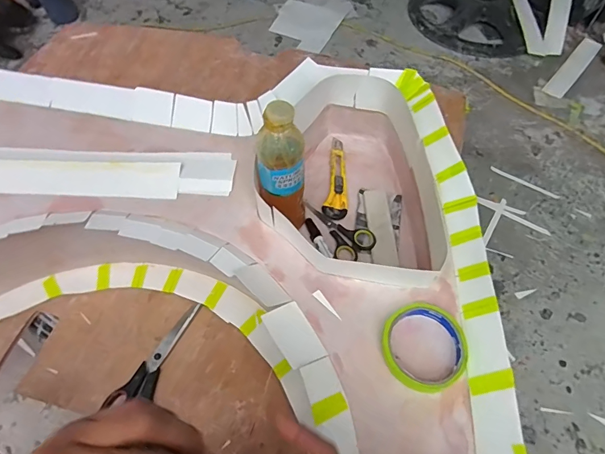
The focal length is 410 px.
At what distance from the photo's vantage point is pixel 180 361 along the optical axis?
1.873 feet

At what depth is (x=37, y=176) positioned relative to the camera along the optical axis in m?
0.574

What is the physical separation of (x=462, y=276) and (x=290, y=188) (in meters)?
0.237

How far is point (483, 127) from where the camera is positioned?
116.0 cm

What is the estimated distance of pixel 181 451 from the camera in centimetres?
22.1

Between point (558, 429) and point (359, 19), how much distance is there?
1351mm

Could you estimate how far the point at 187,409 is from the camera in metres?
0.539

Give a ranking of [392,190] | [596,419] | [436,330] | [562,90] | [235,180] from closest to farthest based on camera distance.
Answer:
1. [436,330]
2. [235,180]
3. [392,190]
4. [596,419]
5. [562,90]

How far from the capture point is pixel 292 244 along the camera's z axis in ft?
1.678

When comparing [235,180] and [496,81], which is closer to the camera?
[235,180]

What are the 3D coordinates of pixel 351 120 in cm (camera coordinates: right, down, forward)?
(8.7, -19.0, 71.9)

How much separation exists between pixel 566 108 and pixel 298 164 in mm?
1095

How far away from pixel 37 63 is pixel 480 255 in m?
1.012

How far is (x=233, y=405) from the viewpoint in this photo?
53.9 cm

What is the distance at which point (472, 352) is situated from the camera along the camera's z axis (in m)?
0.430

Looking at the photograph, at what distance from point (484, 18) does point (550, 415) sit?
125.8 centimetres

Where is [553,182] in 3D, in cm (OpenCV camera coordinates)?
(65.9, -11.6, 103.8)

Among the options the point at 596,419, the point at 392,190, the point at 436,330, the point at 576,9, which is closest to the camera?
the point at 436,330

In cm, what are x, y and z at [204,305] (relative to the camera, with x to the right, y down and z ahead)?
(-14.5, 11.8, 61.2)

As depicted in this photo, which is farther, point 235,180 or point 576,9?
point 576,9

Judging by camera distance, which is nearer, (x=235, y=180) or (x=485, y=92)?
(x=235, y=180)

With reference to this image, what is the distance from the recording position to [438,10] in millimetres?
1424

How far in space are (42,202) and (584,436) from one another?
96.6 cm
